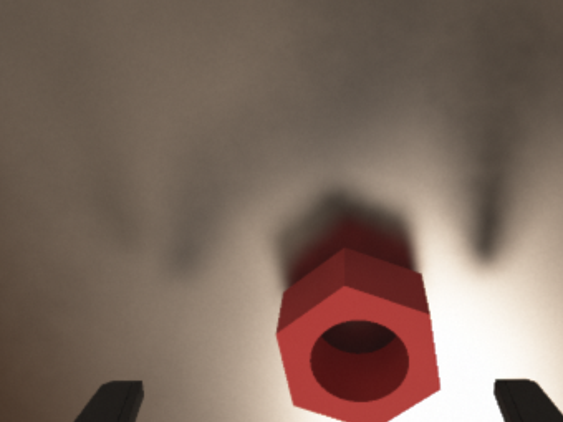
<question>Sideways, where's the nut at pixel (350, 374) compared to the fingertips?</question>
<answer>0.8 cm right.</answer>
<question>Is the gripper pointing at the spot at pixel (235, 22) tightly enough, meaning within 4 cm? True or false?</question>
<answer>False.</answer>
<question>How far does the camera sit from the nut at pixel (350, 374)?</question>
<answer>About 14.7 cm.</answer>
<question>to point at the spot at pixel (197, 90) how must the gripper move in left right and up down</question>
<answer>2.5 cm left, 5.6 cm up.</answer>
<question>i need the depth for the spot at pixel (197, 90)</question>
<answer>About 13.4 cm.</answer>
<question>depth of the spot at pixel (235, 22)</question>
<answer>About 12.9 cm.</answer>
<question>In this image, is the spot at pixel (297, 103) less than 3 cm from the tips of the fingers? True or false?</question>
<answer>False.</answer>
